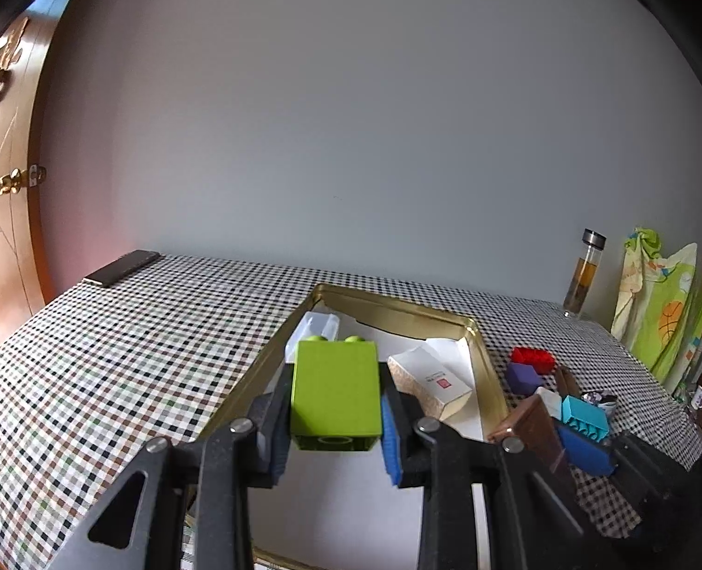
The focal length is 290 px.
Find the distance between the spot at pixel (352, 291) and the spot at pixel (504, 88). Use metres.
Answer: The distance from the spot at pixel (352, 291) to the spot at pixel (504, 88) is 0.51 m.
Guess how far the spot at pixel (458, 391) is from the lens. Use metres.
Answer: Relative to the camera, the spot at pixel (458, 391) sits at a depth of 0.22 m.
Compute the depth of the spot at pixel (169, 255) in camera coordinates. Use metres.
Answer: Seen from the camera, the spot at pixel (169, 255) lies at a depth of 0.51 m.
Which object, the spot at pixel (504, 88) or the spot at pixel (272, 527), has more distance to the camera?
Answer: Between the spot at pixel (504, 88) and the spot at pixel (272, 527), the one lying at greater depth is the spot at pixel (504, 88).
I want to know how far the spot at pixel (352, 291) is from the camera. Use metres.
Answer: From the lens, the spot at pixel (352, 291) is about 0.33 m away.
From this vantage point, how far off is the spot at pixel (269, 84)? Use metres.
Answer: Looking through the camera, the spot at pixel (269, 84) is about 0.40 m away.
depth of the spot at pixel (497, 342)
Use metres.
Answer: In camera coordinates, the spot at pixel (497, 342) has a depth of 0.38 m.
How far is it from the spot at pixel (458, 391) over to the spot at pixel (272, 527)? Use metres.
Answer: As the crow flies, the spot at pixel (458, 391) to the spot at pixel (272, 527) is 0.18 m.
